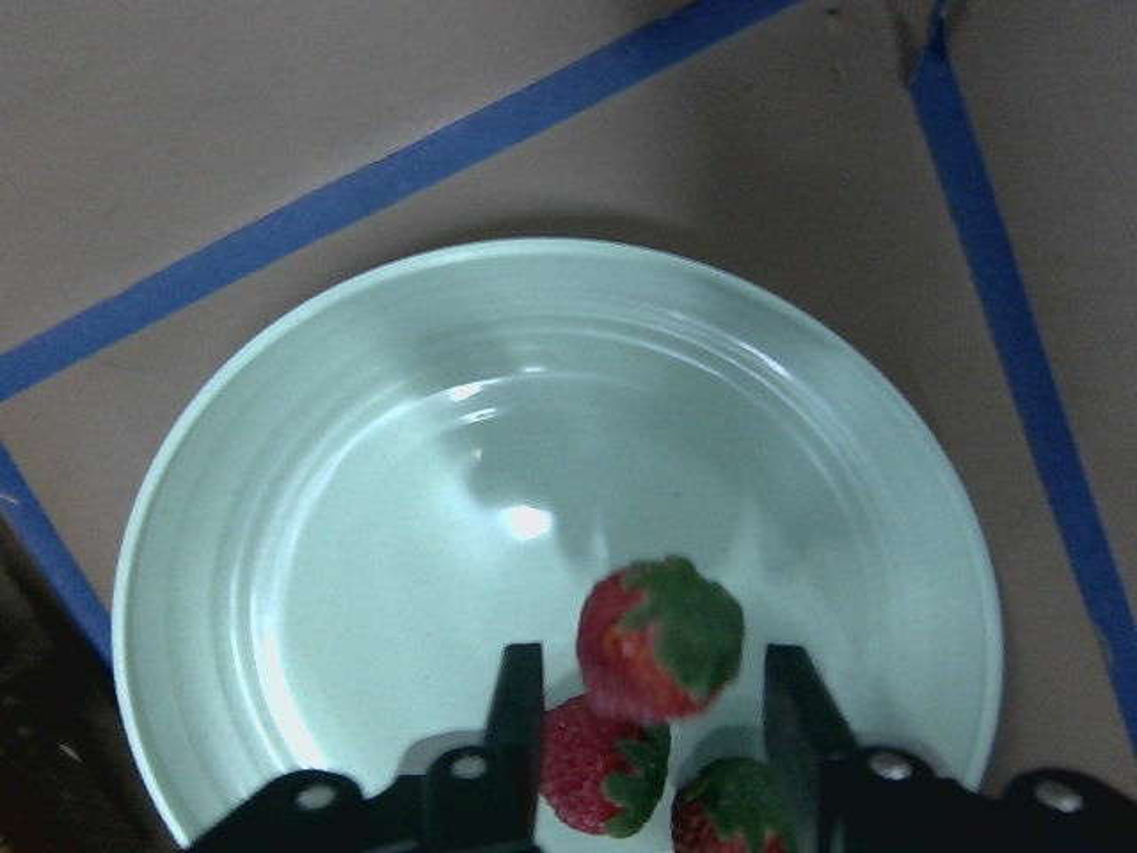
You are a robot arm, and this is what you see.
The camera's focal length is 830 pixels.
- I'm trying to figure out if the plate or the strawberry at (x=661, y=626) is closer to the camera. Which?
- The strawberry
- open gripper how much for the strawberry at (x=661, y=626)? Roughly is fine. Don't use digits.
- Three centimetres
